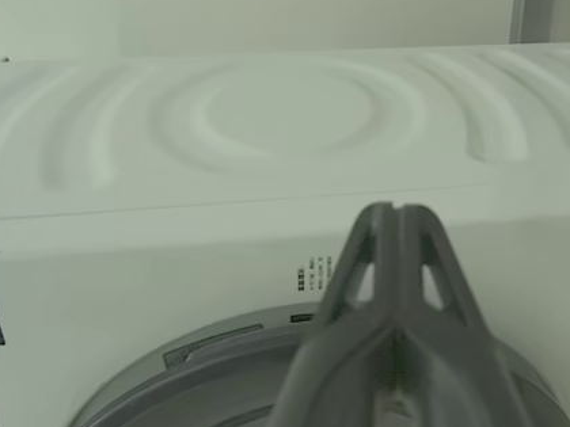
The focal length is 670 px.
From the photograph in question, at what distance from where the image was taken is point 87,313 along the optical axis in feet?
1.508

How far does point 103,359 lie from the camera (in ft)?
1.583

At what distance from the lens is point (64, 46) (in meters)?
1.000

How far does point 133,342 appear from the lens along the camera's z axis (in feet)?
1.566

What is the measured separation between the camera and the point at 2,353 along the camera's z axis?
0.468 metres

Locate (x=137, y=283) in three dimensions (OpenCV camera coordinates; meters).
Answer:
(-0.094, 0.045, 0.449)

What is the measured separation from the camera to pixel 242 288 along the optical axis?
44.4 centimetres

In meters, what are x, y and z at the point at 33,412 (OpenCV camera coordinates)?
(-0.176, 0.140, 0.498)

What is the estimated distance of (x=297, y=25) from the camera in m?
1.019

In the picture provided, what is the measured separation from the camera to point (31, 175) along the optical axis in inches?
20.17

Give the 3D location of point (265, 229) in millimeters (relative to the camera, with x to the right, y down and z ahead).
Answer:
(-12, 9, 416)

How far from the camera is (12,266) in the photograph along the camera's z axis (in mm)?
433
